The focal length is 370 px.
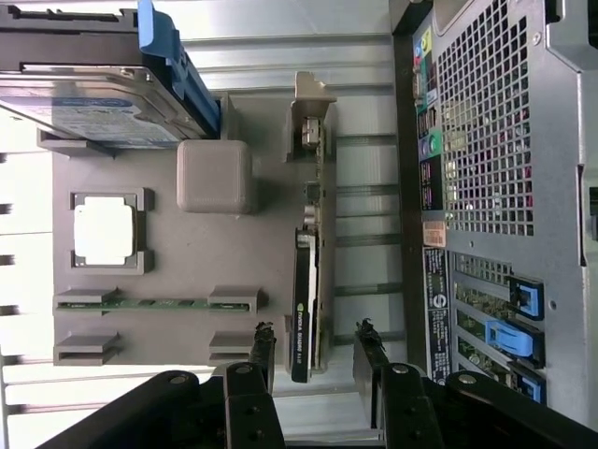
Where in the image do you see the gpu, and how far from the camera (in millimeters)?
(301, 310), 216 millimeters

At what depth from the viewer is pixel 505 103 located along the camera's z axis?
0.170m

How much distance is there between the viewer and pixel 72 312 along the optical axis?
0.277 m

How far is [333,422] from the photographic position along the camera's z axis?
11.71 inches

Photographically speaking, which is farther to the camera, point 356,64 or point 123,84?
point 356,64

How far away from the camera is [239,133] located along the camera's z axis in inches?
11.25

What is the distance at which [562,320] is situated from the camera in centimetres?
14.0

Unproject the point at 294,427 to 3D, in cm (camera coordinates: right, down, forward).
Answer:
(-0.3, 16.1, 29.7)

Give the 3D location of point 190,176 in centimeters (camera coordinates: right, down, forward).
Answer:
(-4.3, -2.1, 14.5)

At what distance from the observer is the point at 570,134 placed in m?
0.131

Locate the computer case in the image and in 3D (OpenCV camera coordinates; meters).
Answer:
[487,141], at (0.097, -0.045, 0.188)

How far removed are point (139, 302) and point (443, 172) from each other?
0.235 metres

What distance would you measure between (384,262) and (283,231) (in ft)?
0.277

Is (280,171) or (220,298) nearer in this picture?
(220,298)

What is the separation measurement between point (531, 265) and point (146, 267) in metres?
0.247

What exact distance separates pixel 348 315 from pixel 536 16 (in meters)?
0.223

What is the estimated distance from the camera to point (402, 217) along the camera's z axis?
0.282 metres

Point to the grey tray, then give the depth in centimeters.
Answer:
(187, 253), 28.6 centimeters

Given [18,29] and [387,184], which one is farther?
[387,184]

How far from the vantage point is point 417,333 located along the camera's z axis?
0.937 feet
